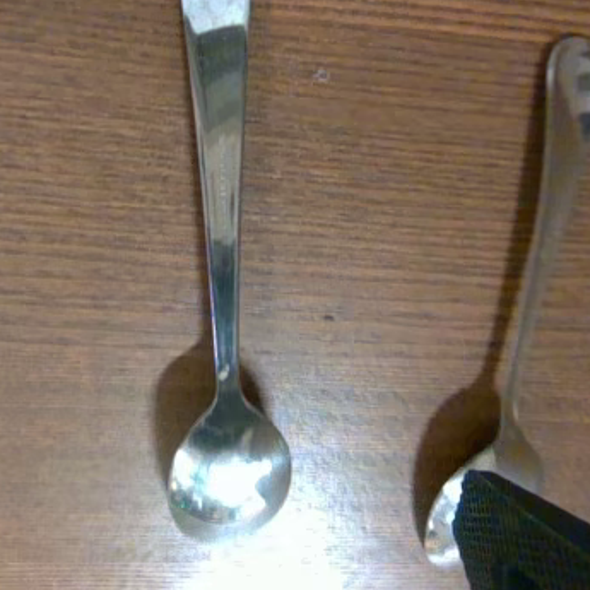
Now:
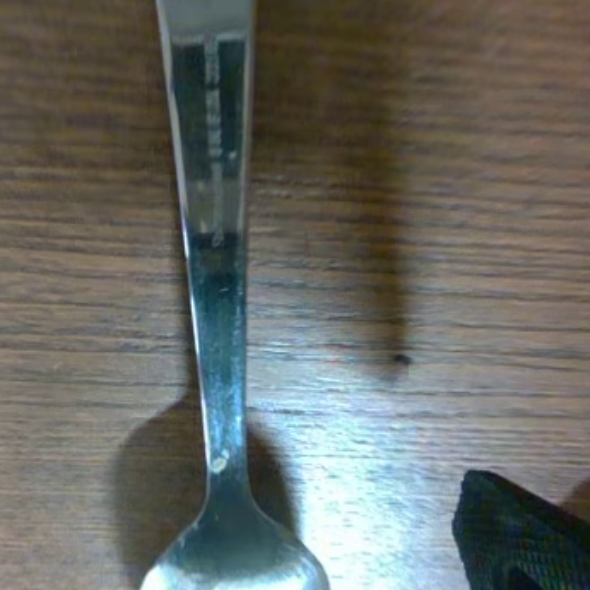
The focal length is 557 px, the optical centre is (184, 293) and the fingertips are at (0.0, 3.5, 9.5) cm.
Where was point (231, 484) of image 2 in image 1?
[231, 388]
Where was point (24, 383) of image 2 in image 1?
[105, 332]
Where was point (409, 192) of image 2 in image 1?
[327, 219]
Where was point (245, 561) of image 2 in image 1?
[239, 438]
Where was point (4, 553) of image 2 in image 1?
[81, 452]
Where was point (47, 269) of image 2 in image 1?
[123, 260]
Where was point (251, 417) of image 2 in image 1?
[241, 354]
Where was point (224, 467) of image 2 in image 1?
[227, 376]
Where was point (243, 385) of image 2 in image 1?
[237, 329]
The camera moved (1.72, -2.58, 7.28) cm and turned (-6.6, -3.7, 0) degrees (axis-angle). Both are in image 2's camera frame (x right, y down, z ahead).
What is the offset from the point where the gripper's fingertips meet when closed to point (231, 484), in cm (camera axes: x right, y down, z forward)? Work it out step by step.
Same point in image 1: (231, 388)
Lens distortion: small
With the camera's turn undone = (231, 388) rotated by (6.6, 3.7, 0) degrees = (267, 323)
Disparity in y = 323 - 484 = -161 px
Pixels from centre = 323 - 293 = 30 px
Depth = (focal length · move down - pixels from centre · move ahead) / disparity = (557 · (-2.58) - 30 · 7.28) / (-161) = (-1437.06 - 218.4) / (-161) = -1655.46 / (-161) = 10.3 cm
Right of the camera = (x - centre x) · depth / focal length = (231 - 184) · 10.3 / 557 = 0.9 cm
Down from the camera = (y - centre y) · depth / focal length = (484 - 293) · 10.3 / 557 = 3.5 cm
Offset = (right, down, depth) - fingertips = (0.9, 3.5, 10.3) - (0.0, 3.5, 9.5) = (0.9, 0.0, 0.8) cm
Between the fingers? maybe
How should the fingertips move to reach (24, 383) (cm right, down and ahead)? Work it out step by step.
Same point in image 1: (105, 332)
Lens distortion: small
With the camera's turn undone = (105, 332) rotated by (6.6, 3.7, 0) degrees = (142, 268)
Disparity in x = 142 - 24 = 118 px
Pixels from centre = 142 - 184 = -42 px
Depth = (focal length · move right - pixels from centre · move ahead) / disparity = (557 · 1.72 - (-42) · 7.28) / 118 = (958.04 - (-305.76)) / 118 = 1263.8 / 118 = 10.7 cm
Right of the camera = (x - centre x) · depth / focal length = (24 - 184) · 10.7 / 557 = -3.1 cm
Down from the camera = (y - centre y) · depth / focal length = (383 - 293) · 10.7 / 557 = 1.7 cm
Offset = (right, down, depth) - fingertips = (-3.1, 1.7, 10.7) - (0.0, 3.5, 9.5) = (-3.1, -1.8, 1.2) cm
Between the fingers? no
